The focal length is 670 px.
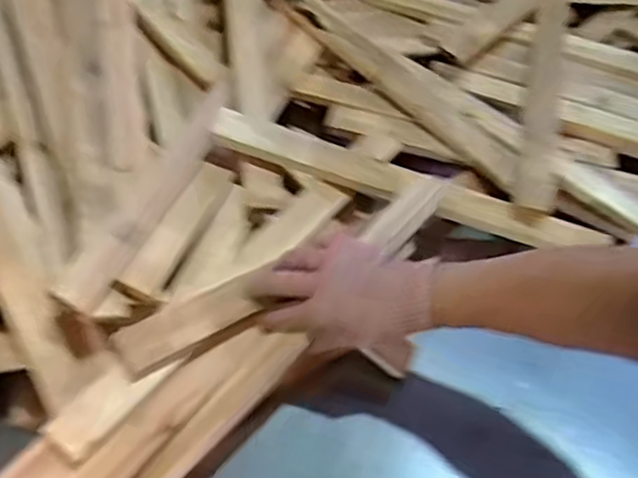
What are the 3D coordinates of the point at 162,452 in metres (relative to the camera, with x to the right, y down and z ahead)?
(-0.150, 0.206, 0.646)

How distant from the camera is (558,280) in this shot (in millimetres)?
509

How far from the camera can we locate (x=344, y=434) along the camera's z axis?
28.18 inches

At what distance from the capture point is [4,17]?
2.691ft

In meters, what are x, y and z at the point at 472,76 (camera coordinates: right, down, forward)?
(0.220, -0.233, 0.952)

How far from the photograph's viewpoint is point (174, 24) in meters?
0.910

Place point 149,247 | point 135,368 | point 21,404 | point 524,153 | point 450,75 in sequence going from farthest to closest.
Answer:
point 450,75 → point 524,153 → point 21,404 → point 149,247 → point 135,368

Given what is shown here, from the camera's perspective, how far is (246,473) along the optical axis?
27.14 inches

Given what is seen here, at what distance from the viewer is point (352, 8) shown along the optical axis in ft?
3.497

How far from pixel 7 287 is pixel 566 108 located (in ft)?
2.428

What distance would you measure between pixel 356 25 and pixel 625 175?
17.55 inches

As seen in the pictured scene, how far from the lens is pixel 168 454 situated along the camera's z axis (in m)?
0.649

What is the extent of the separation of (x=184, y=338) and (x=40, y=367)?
0.176 meters

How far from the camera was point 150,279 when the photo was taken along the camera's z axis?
69.2 centimetres

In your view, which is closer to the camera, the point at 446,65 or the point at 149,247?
the point at 149,247

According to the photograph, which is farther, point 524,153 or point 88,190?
point 524,153

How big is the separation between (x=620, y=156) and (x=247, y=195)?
1.669 ft

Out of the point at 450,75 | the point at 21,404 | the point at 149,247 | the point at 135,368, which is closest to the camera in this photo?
the point at 135,368

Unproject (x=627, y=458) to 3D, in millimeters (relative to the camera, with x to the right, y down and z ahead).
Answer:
(320, 227, 683)

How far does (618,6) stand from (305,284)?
77.1cm

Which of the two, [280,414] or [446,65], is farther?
[446,65]

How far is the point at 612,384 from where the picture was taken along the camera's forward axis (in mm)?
736

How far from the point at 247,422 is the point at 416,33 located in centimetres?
65.0
